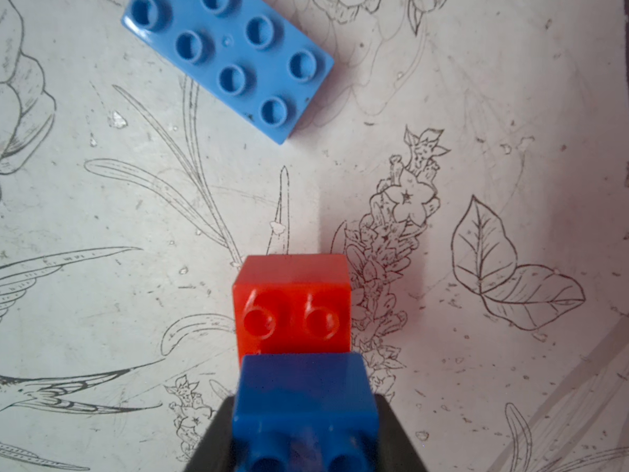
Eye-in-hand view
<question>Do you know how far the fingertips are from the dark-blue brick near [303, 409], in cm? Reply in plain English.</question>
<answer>Measured at the fingertips, my distance to the dark-blue brick near [303, 409] is 2.0 cm.</answer>
